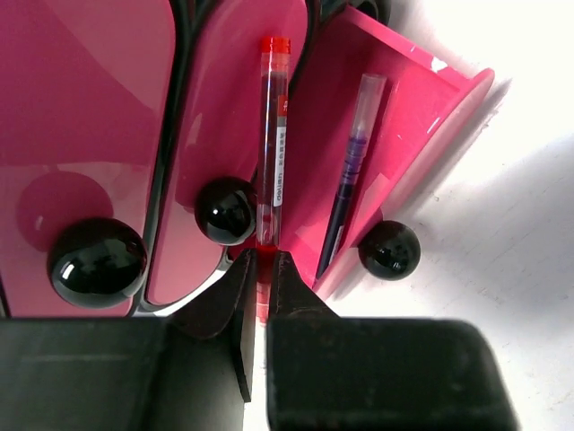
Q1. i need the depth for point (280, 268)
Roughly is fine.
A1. 12 cm

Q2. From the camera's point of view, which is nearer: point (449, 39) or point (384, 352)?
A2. point (384, 352)

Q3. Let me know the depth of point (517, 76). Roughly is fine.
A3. 15 cm

